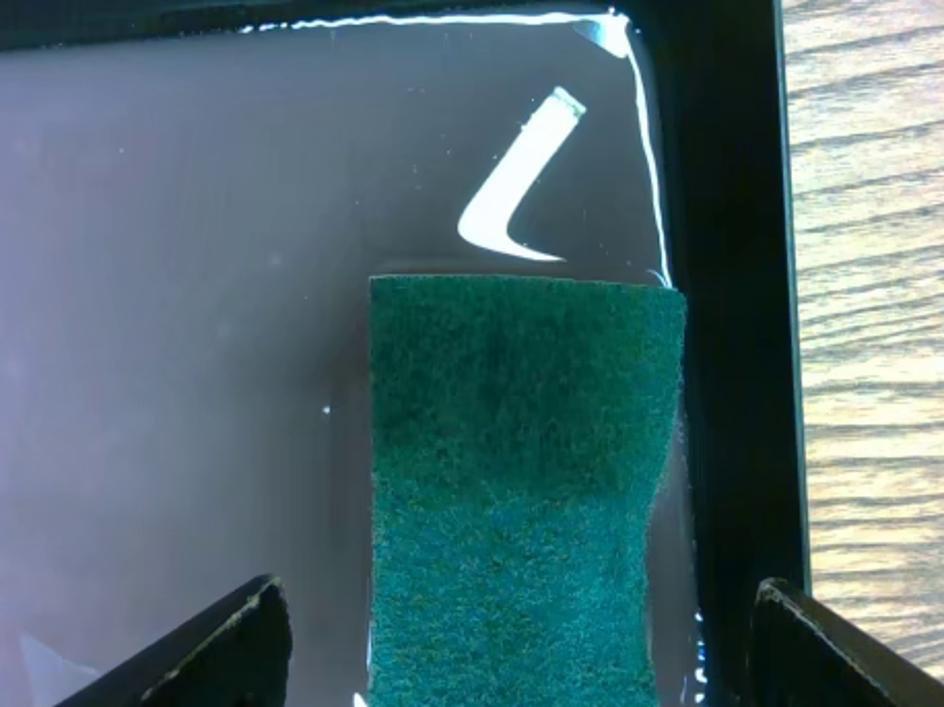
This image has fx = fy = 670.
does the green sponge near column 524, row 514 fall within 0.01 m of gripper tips no
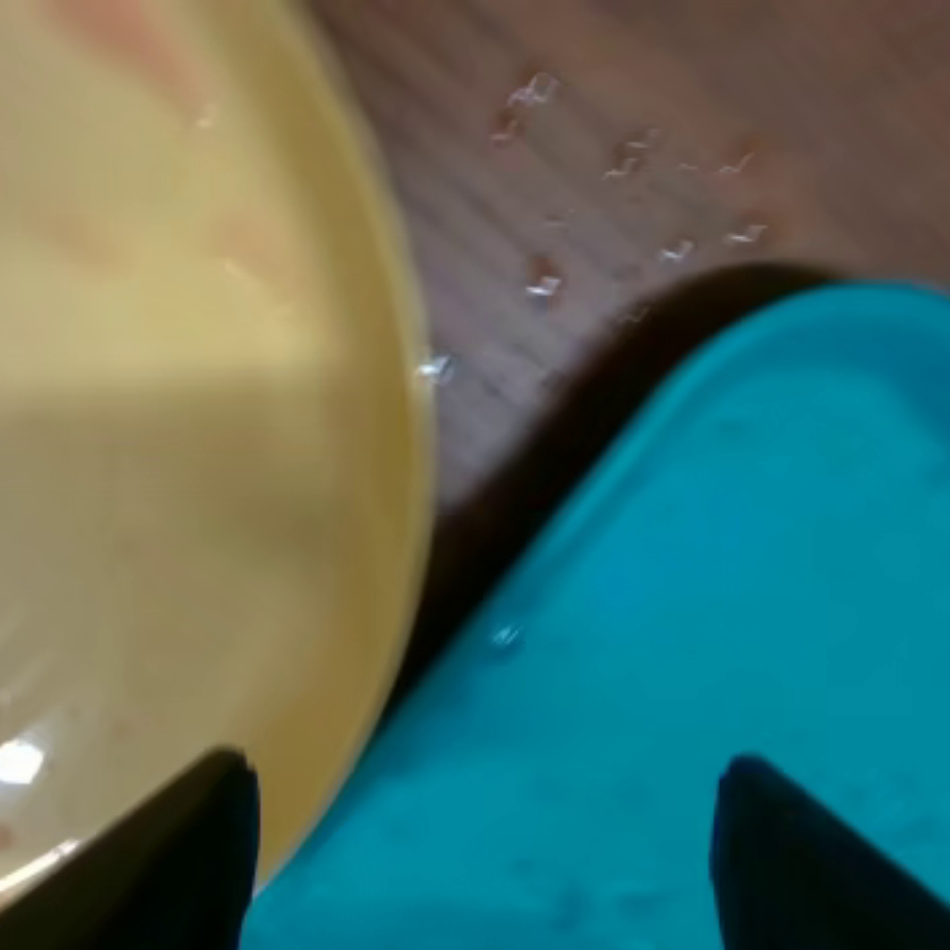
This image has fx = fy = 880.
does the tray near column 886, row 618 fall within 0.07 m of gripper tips no
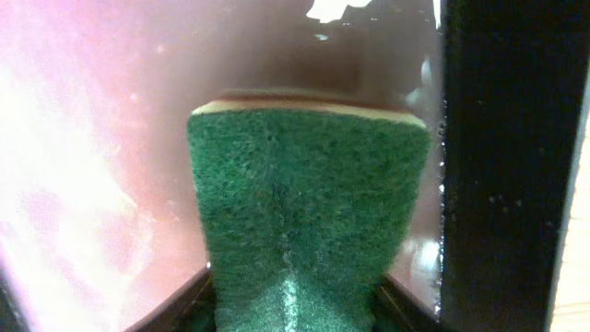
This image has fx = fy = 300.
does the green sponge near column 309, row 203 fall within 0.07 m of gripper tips yes
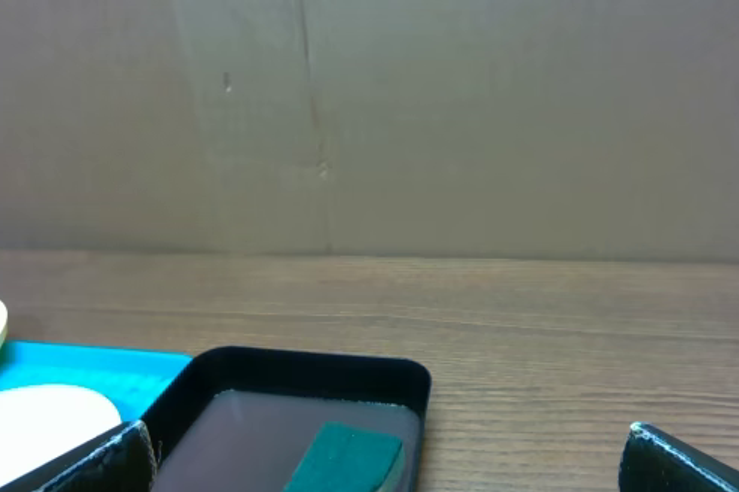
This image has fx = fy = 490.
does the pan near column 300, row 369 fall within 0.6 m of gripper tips yes
